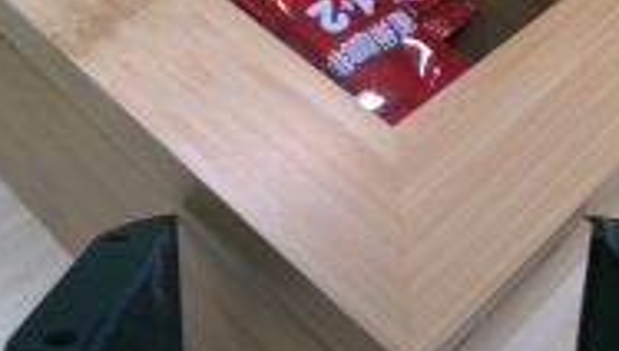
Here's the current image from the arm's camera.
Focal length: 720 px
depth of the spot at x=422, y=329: 3.2 inches
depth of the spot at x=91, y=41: 4.0 inches
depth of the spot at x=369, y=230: 3.5 inches
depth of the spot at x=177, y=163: 3.6 inches
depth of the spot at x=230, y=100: 3.8 inches
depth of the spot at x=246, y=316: 3.8 inches
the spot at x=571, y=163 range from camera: 3.8 inches
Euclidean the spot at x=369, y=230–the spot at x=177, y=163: 1.0 inches
